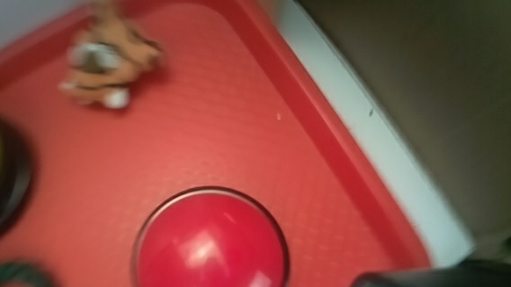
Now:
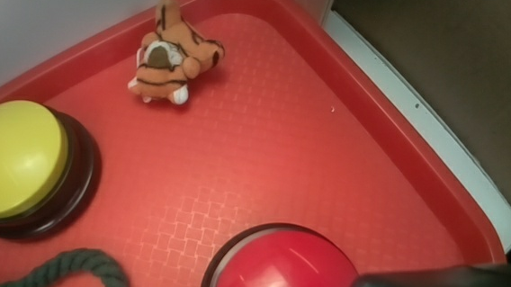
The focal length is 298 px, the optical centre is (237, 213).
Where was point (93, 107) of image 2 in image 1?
[31, 108]
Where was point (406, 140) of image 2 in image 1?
[349, 156]
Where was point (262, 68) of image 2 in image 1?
[210, 68]
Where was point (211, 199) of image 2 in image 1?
[148, 210]
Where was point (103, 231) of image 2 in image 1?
[38, 241]
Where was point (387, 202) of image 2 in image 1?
[327, 218]
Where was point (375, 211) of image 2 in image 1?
[314, 227]
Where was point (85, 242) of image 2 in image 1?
[21, 252]
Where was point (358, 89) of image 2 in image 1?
[306, 97]
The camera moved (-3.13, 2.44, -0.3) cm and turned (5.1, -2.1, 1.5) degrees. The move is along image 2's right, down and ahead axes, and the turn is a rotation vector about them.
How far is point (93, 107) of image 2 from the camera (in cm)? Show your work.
Same point in image 1: (31, 108)
Lens distortion: too large to triangulate
Depth ≈ 20.2 cm
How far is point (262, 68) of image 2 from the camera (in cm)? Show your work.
Same point in image 1: (210, 68)
Lens distortion: small
With the camera's turn undone = (210, 68) rotated by (-5.1, 2.1, -1.5) degrees = (219, 100)
Shift in x = 219 - 262 = -43 px
Pixels from centre = 219 - 237 = -18 px
Depth = (focal length × move right - pixels from centre × move ahead) / shift = (298 × (-3.13) - (-18) × (-0.3)) / (-43) = (-932.74 - 5.4) / (-43) = -938.14 / (-43) = 21.8 cm
